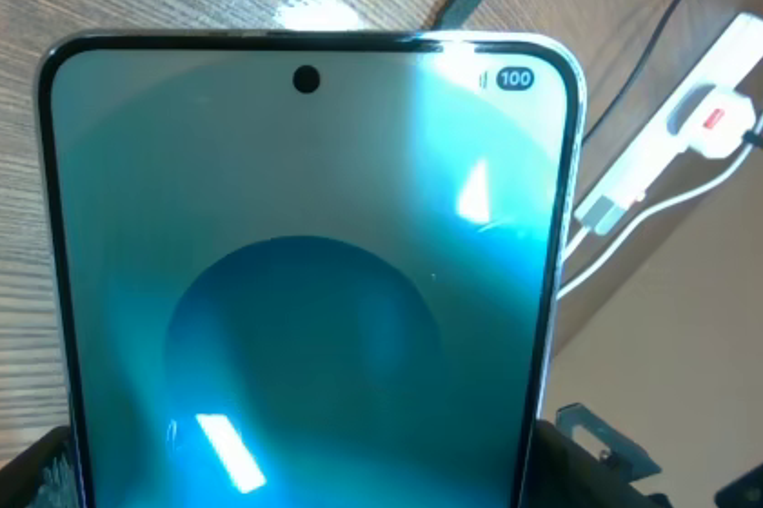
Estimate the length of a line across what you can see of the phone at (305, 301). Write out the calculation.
True size ≈ 7.0 cm
Edge pixels: (58, 303), (552, 301)
Size in the image = sqrt((552 - 58)^2 + (303 - 301)^2) = 494 px
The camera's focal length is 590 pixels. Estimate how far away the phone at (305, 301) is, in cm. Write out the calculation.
Distance from the camera = focal length * true size / size in the image = 590 * 7.0 / 494 = 8.4 cm
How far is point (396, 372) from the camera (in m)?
0.086
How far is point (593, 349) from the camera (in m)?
0.901
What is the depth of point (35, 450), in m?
0.084
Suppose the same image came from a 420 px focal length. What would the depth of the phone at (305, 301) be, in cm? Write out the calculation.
Distance from the camera = focal length * true size / size in the image = 420 * 7.0 / 494 = 6.0 cm
